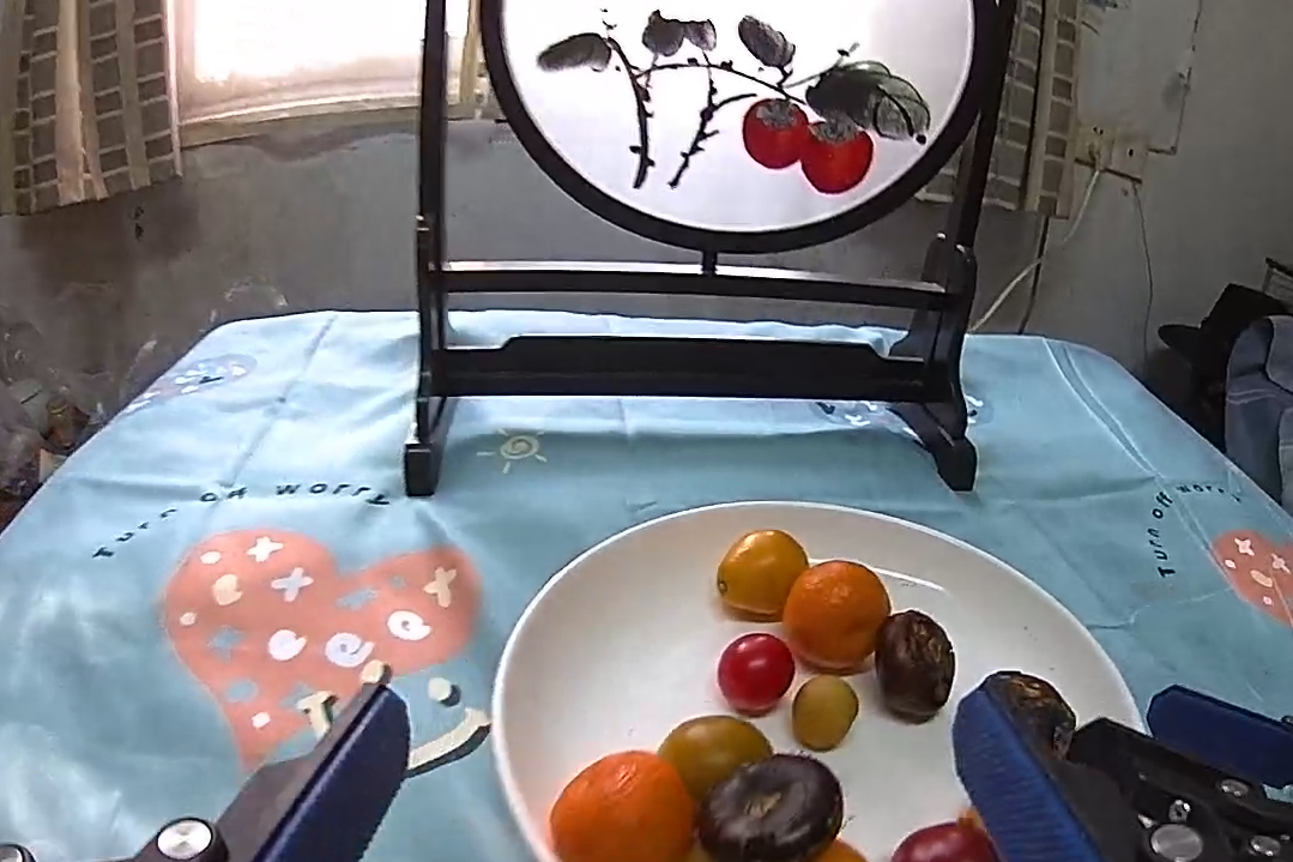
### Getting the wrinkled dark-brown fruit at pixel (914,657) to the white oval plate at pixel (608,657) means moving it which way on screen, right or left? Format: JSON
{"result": "left"}

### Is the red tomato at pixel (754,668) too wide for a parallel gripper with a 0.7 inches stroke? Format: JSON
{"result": true}

